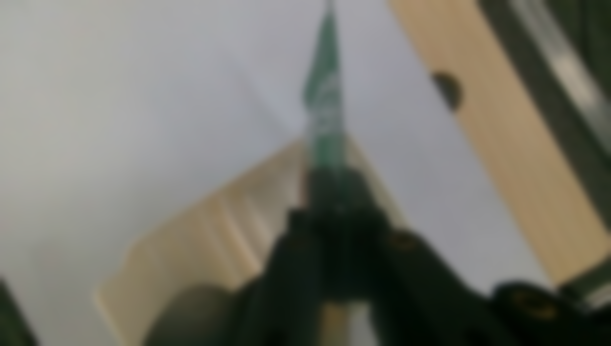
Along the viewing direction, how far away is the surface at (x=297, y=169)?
32.3 cm.
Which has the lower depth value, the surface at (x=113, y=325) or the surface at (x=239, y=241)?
The surface at (x=113, y=325).
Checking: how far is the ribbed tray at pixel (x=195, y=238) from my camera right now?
30.8 cm.
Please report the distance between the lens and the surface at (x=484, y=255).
33.1 cm.
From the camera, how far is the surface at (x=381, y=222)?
8.4 cm.
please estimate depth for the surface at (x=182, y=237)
29.4 cm.
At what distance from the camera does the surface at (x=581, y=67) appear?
105.5 cm.
